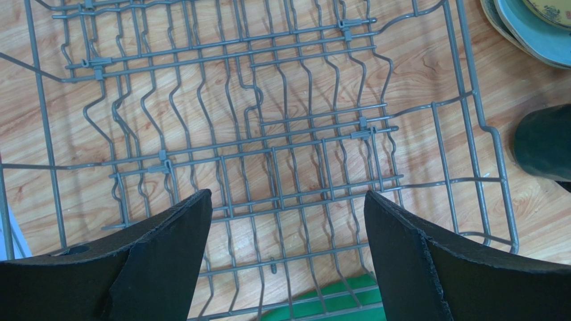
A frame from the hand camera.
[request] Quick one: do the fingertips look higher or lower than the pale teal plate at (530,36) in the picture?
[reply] Lower.
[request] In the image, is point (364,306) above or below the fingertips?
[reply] Below.
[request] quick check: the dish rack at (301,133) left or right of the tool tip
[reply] Right.
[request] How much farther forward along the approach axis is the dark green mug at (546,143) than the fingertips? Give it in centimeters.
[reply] Approximately 13.0 centimeters.
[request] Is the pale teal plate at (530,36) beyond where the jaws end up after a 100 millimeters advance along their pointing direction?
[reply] Yes.
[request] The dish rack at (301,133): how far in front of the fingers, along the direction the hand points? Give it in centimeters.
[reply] Approximately 16.4 centimeters.
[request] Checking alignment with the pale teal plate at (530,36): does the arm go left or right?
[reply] Right.
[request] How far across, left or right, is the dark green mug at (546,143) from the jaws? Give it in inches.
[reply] Right by 10.6 inches.
